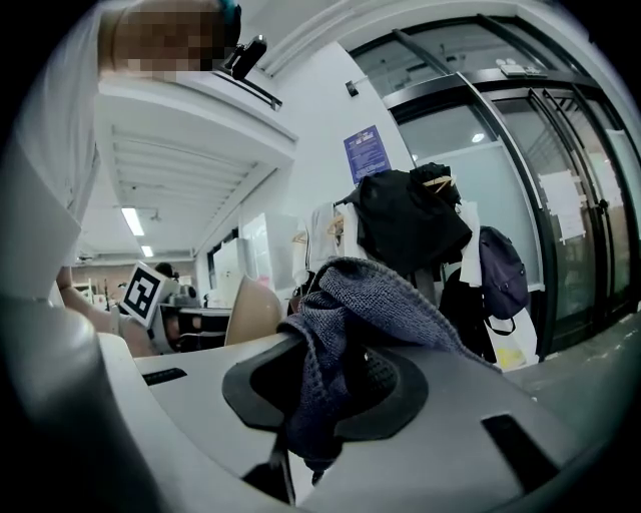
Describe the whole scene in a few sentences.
A fisheye view shows an indoor room with white walls, ceiling lights and glass doors with dark frames on the right. In front, a blue-grey knitted cloth hangs over a black part in the middle of a pale surface. Behind it are dark and white clothes on hangers, a backpack and a blue sign on the wall, with a black-and-white square marker off to the left.
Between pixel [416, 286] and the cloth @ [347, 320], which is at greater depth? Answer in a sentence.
Pixel [416, 286], it's more distant.
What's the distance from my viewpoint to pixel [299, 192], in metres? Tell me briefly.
1.416 metres.
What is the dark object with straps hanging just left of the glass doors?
It is a dark backpack.
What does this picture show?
It shows a close view of a textured blue-grey cloth at a gripper, in a bright room with hanging clothes and glass doors behind it.
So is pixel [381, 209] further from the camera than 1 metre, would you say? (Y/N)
N
